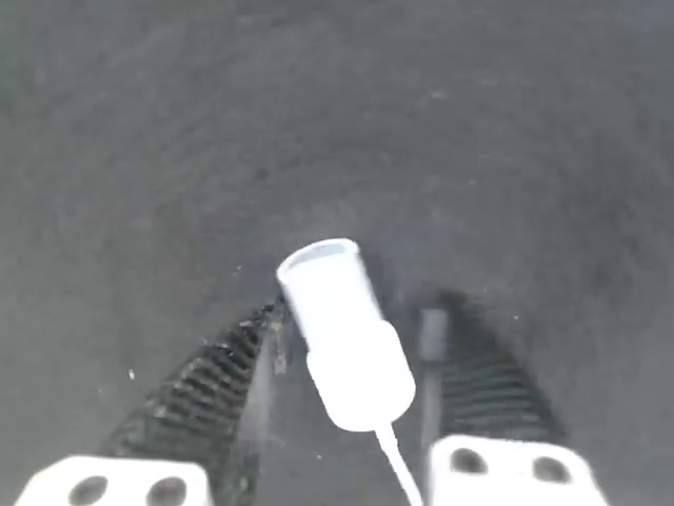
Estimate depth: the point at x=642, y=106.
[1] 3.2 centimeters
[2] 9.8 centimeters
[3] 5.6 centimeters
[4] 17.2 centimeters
2
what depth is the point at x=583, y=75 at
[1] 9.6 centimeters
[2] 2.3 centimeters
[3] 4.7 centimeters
1
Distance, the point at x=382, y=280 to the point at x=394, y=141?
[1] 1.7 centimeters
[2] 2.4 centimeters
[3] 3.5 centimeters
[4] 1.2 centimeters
3
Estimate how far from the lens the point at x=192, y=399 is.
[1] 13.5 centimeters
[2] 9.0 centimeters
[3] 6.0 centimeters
2
